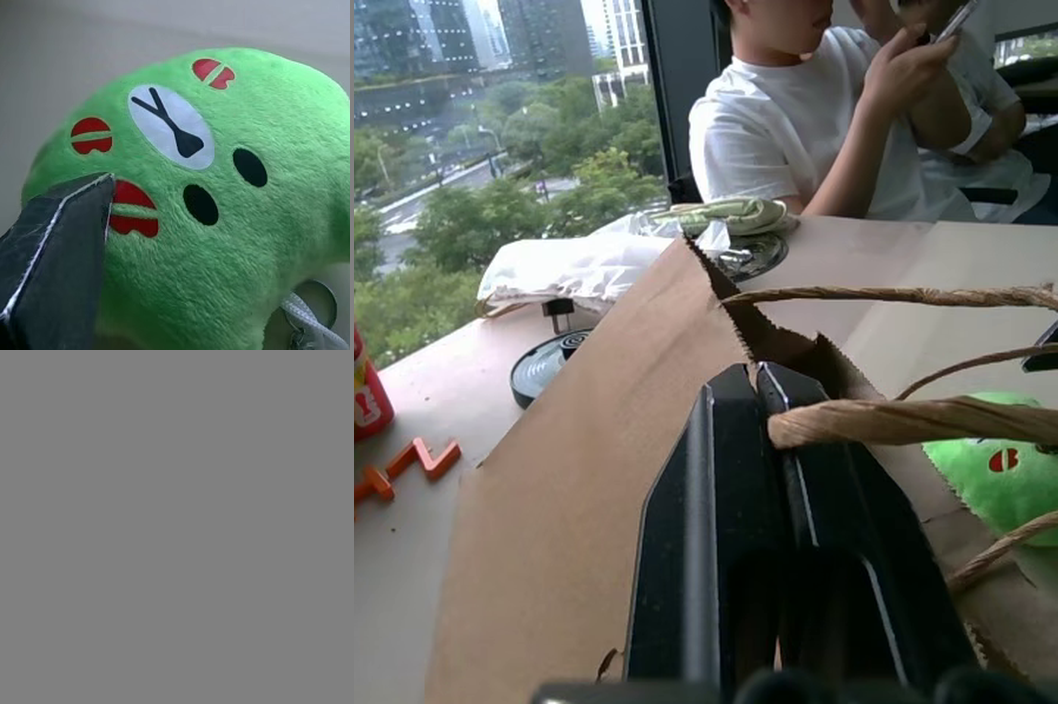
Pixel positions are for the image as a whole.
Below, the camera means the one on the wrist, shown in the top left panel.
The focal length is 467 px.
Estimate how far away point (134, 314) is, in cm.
10.2
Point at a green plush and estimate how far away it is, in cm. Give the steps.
Pixel: (211, 196)
Endpoints: (114, 80), (288, 291)
Apparent size = sqrt((288 - 114)^2 + (291 - 80)^2) = 273 px
Physical size: about 7.2 cm
Depth = focal length * physical size / apparent size = 467 * 7.2 / 273 = 12.3 cm
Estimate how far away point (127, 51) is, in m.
0.189
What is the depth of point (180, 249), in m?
0.106
